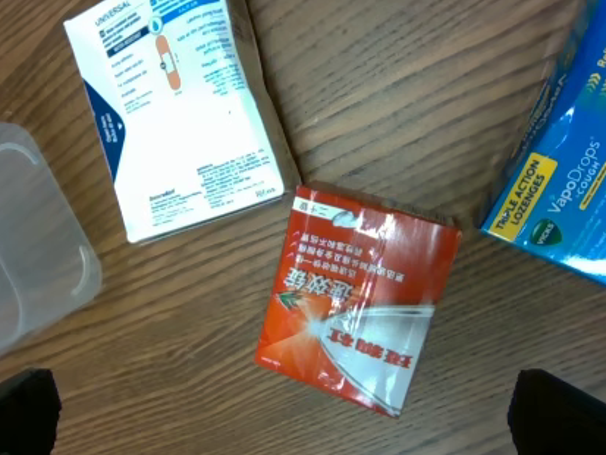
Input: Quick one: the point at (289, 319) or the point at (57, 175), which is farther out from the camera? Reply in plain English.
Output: Probably the point at (57, 175).
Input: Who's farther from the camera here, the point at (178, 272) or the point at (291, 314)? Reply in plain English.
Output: It would be the point at (178, 272).
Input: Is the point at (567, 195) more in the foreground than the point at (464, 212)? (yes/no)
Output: Yes
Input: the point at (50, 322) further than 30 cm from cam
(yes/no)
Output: No
